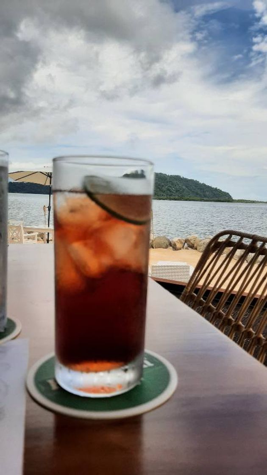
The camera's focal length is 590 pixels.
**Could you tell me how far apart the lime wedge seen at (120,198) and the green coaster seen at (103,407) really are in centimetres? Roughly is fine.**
13

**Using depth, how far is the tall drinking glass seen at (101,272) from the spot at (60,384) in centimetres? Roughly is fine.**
7

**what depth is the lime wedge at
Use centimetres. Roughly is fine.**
36

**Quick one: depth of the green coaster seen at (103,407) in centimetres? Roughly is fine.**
36

